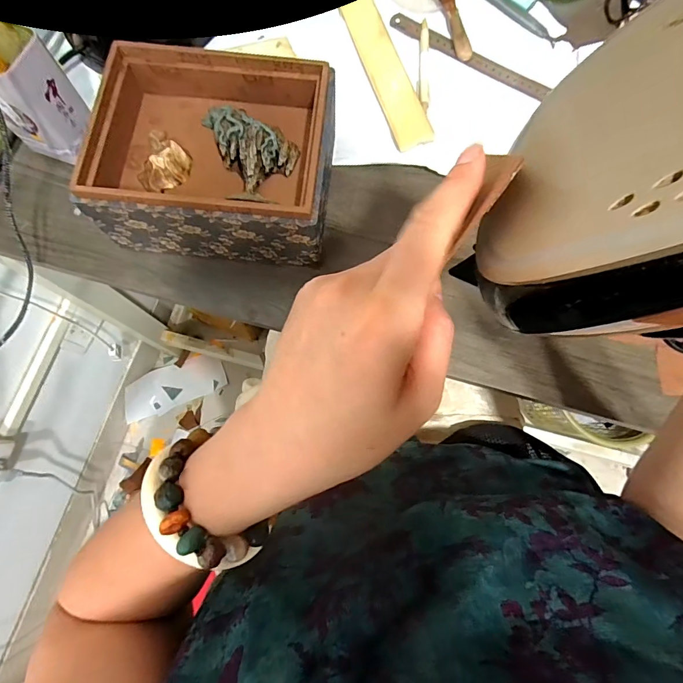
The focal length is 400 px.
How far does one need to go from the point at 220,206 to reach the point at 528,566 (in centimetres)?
33.6

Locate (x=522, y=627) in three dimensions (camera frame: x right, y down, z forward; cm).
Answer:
(8.9, 14.0, 19.6)

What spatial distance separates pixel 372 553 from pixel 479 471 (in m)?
0.182

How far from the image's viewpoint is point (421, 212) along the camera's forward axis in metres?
0.151

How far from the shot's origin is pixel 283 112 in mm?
420

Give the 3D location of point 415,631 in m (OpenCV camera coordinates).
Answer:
(0.035, 0.138, 0.191)

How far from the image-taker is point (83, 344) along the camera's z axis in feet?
2.673

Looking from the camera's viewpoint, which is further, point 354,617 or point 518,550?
point 518,550

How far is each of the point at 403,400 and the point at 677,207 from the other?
0.103 meters

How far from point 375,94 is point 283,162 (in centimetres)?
17.8

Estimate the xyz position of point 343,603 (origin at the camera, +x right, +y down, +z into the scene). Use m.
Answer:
(0.001, 0.131, 0.201)

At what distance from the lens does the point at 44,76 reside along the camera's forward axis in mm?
372

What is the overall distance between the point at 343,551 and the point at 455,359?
0.232 m

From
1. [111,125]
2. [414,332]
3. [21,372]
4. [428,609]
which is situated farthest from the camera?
[21,372]

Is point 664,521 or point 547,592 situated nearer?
point 547,592

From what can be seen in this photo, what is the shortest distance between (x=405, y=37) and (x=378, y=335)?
529mm

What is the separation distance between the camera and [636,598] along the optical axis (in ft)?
0.671

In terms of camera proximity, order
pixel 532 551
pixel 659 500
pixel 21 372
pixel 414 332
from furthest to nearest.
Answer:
1. pixel 21 372
2. pixel 659 500
3. pixel 532 551
4. pixel 414 332

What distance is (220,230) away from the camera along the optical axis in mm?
366

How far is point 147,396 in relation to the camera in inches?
42.50

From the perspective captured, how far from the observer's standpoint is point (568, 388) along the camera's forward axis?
1.329 feet

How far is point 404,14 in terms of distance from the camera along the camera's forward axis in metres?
0.515

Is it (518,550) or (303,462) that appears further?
(518,550)
